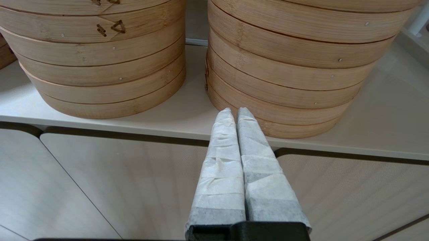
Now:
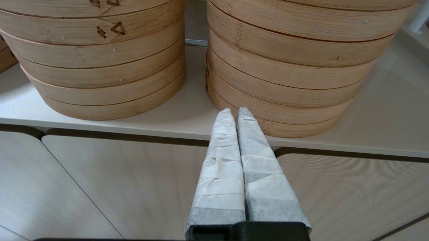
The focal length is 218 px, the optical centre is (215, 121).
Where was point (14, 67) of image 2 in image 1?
[13, 65]
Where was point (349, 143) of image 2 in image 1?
[348, 145]
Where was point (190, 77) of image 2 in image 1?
[190, 76]
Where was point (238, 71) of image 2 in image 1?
[238, 71]
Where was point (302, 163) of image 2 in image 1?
[301, 164]
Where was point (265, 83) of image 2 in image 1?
[265, 83]
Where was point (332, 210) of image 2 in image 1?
[330, 211]
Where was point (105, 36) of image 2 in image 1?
[105, 34]
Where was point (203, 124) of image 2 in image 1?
[203, 124]
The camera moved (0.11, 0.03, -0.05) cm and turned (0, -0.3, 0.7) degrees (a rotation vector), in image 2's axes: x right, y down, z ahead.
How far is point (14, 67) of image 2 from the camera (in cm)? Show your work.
In image 1: (13, 65)
Lens distortion: small
With the camera's turn undone = (13, 65) rotated by (0, 0.3, -0.7) degrees = (14, 68)
Parallax in y = 68 − 67 = 1 px, too small to triangulate
Estimated depth ≈ 43.4 cm
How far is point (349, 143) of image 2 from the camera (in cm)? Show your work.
In image 1: (348, 145)
Lens distortion: small
With the camera's turn undone = (348, 145) rotated by (0, 0.3, -0.7) degrees = (350, 143)
Parallax in x = 350 − 349 = 1 px, too small to triangulate
Estimated depth ≈ 31.5 cm
